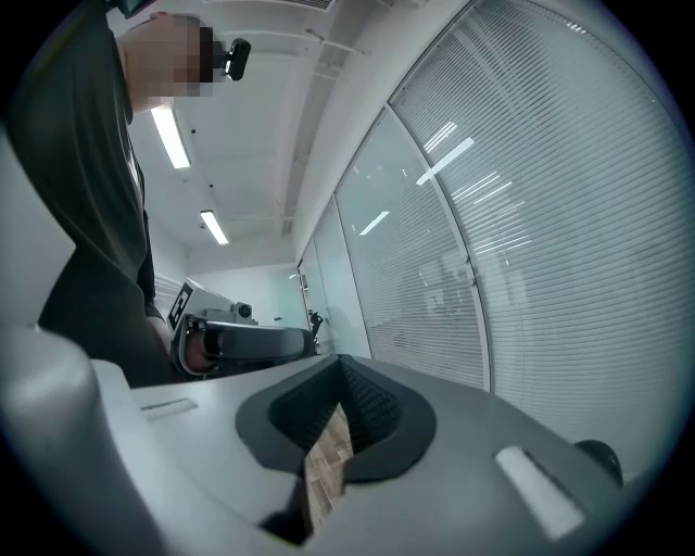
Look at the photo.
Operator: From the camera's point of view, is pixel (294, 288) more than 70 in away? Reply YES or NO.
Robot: YES
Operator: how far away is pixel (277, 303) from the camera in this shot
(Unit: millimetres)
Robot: Around 3311 mm.
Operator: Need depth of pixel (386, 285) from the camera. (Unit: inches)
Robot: Around 50.3 in.
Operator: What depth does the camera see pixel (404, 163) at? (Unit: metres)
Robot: Depth: 0.897 m.
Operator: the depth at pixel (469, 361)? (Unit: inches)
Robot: Depth: 27.6 in.
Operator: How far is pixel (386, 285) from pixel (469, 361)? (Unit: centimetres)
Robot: Roughly 77.7 cm.
